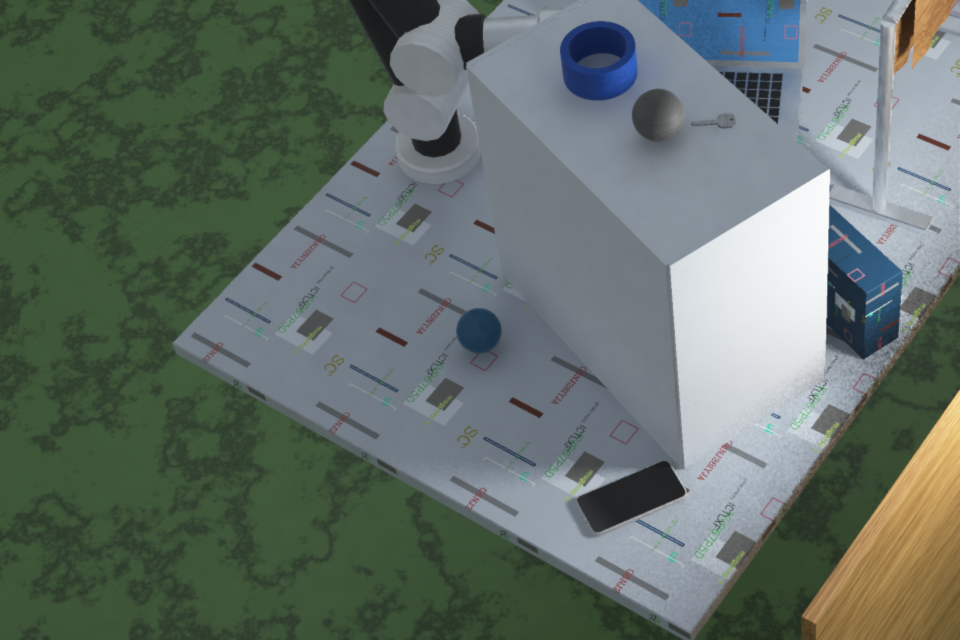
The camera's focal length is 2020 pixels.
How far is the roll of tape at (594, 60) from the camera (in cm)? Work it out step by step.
Real size ≈ 9.8 cm
Edge pixels: (561, 63), (636, 57)
Size in the image = √((636 - 561)² + (63 - 57)²) = 75 px
Depth = focal length · real size / size in the image = 2020 · 9.8 / 75 = 263.9 cm
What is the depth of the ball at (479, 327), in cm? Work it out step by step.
Real size ≈ 6.5 cm
Edge pixels: (479, 308), (479, 353)
Size in the image = 353 - 308 = 45 px
Depth = focal length · real size / size in the image = 2020 · 6.5 / 45 = 291.8 cm
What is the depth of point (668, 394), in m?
2.68
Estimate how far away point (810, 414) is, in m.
2.83
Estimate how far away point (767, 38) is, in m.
3.22
